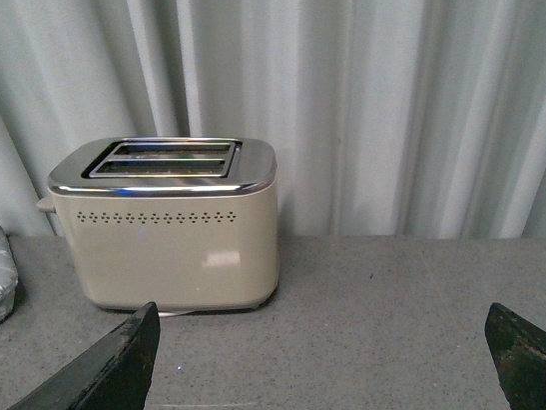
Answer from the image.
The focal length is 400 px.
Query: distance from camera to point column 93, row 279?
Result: 18.5 inches
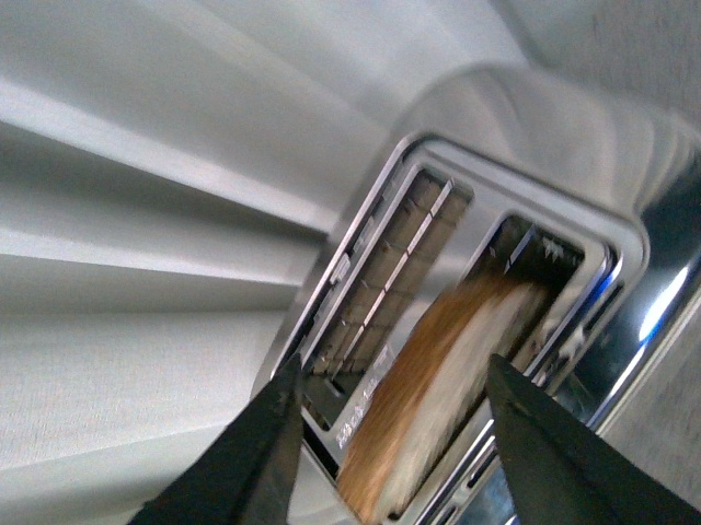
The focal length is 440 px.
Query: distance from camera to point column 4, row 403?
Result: 8.6 inches
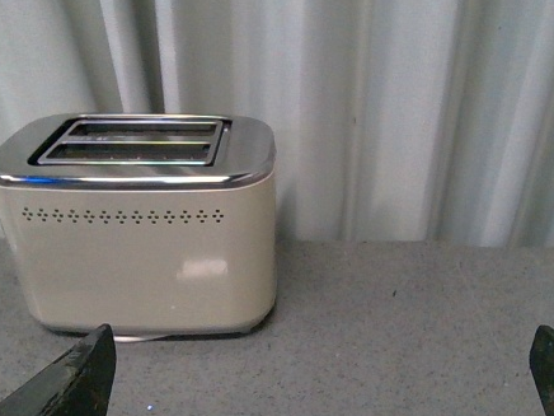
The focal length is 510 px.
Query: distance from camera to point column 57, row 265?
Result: 17.5 inches
